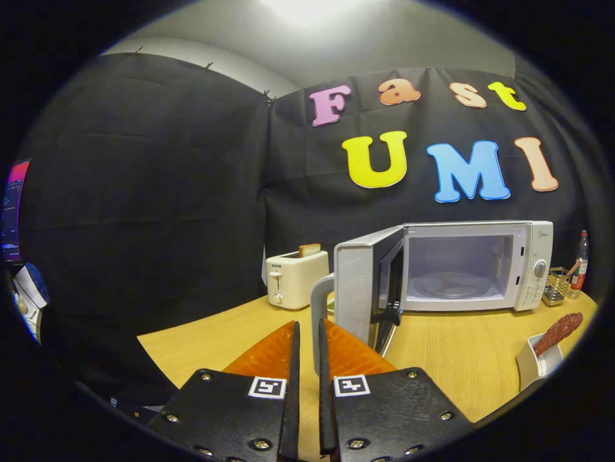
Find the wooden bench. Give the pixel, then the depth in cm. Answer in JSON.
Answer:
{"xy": [457, 359], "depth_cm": 20.8}

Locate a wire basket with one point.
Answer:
(555, 287)

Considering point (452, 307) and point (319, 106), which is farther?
point (319, 106)

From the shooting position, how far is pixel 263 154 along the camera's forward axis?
1.119 meters

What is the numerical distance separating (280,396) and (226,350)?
0.374 meters

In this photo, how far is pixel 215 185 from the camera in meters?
0.868

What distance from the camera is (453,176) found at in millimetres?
682

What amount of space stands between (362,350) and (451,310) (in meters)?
0.436

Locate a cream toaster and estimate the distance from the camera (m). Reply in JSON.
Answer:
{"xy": [295, 277], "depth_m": 0.530}

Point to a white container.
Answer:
(534, 367)

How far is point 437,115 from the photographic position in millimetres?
699

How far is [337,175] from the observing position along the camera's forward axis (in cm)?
96.7

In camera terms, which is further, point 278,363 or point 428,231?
point 428,231

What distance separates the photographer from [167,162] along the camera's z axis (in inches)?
26.46

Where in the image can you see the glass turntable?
[450,285]

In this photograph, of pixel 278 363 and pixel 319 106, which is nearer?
pixel 278 363

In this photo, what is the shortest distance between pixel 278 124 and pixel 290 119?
8.5 cm

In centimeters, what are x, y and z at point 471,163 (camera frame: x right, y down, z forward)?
(67.3, -32.9, 62.9)

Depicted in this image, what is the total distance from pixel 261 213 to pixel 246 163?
317 mm

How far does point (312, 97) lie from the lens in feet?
3.514

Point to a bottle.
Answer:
[582, 263]

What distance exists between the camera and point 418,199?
77.4cm

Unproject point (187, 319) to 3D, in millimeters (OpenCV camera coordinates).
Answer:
(-496, 407, 686)
